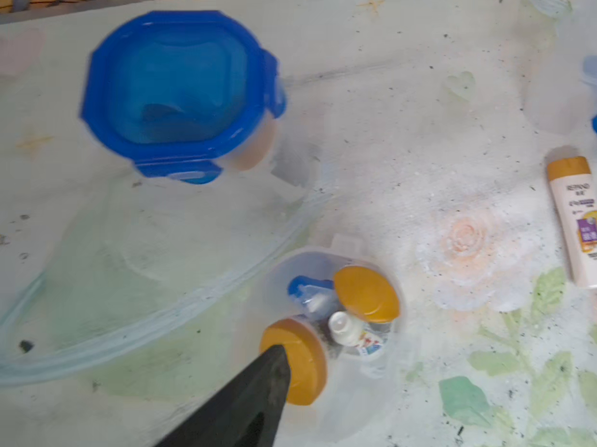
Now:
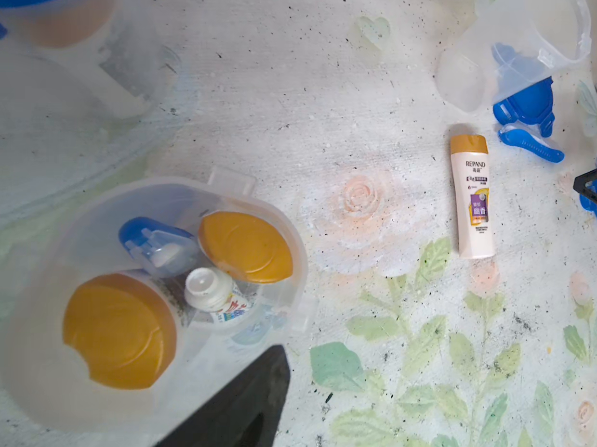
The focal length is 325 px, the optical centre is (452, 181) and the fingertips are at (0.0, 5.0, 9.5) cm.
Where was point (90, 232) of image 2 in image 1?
[270, 289]
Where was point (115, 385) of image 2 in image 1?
[292, 401]
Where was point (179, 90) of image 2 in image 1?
[324, 174]
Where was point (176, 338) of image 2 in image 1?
[326, 367]
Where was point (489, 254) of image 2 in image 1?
out of view
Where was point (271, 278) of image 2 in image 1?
[384, 318]
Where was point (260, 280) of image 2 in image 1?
[377, 320]
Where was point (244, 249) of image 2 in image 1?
[362, 295]
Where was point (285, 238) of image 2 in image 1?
[391, 284]
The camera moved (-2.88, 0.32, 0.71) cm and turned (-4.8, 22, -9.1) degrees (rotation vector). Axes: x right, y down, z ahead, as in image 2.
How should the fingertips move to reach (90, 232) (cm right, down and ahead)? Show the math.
Same point in image 1: (270, 289)
Lens distortion: small
Corrected for the turn = (270, 289) rotated by (4.8, -22, 9.1) degrees = (35, 243)
Shift in x = 35 - 90 = -55 px
Pixels from centre = 35 - 452 = -417 px
Depth = (focal length × move right - pixels from centre × move ahead) / shift = (325 × (-2.88) - (-417) × 0.71) / (-55) = (-936 - (-296.07)) / (-55) = -639.93 / (-55) = 11.6 cm
Right of the camera = (x - centre x) × depth / focal length = (90 - 452) × 11.6 / 325 = -12.9 cm
Down from the camera = (y - centre y) × depth / focal length = (232 - 181) × 11.6 / 325 = 1.8 cm
Offset = (right, down, depth) - fingertips = (-12.9, 1.8, 11.6) - (0.0, 5.0, 9.5) = (-12.9, -3.2, 2.1) cm
Is that point where the fingertips would close? no
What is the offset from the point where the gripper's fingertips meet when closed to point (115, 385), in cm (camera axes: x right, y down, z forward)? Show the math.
Same point in image 1: (292, 401)
Lens distortion: small
Corrected for the turn = (292, 401) rotated by (4.8, -22, 9.1) degrees = (60, 386)
Shift in x = 60 - 115 = -55 px
Pixels from centre = 60 - 452 = -392 px
Depth = (focal length × move right - pixels from centre × move ahead) / shift = (325 × (-2.88) - (-392) × 0.71) / (-55) = (-936 - (-278.32)) / (-55) = -657.68 / (-55) = 12.0 cm
Right of the camera ≈ -12.5 cm
Down from the camera ≈ 7.1 cm
Offset = (right, down, depth) - fingertips = (-12.5, 7.1, 12.0) - (0.0, 5.0, 9.5) = (-12.5, 2.1, 2.5) cm
Is that point where the fingertips would close? no
